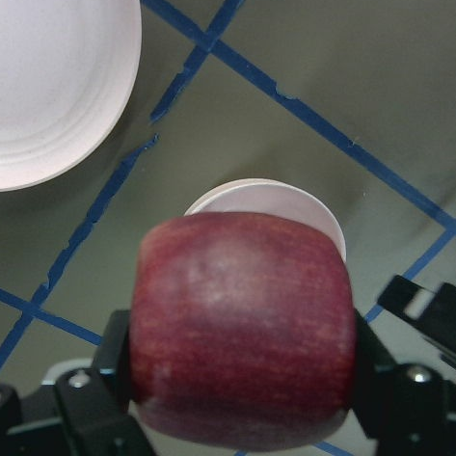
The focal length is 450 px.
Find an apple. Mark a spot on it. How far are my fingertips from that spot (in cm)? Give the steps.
Where the fingertips would meet: at (233, 332), depth ≈ 15.9 cm
Apple: at (243, 331), depth ≈ 11.8 cm
Forward = object depth - fingertip depth = 11.8 - 15.9 = -4.1 cm
Right of the fingertips ≈ 0.0 cm
Down from the fingertips ≈ -1.0 cm
Distance = sqrt(forward^2 + right^2 + down^2) = sqrt((-4.1)^2 + 0.0^2 + (-1.0)^2) = 4.2 cm
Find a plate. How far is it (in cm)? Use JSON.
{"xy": [7, 85], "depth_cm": 28.1}
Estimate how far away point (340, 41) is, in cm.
29.5
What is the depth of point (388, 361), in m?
0.116
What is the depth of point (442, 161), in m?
0.336
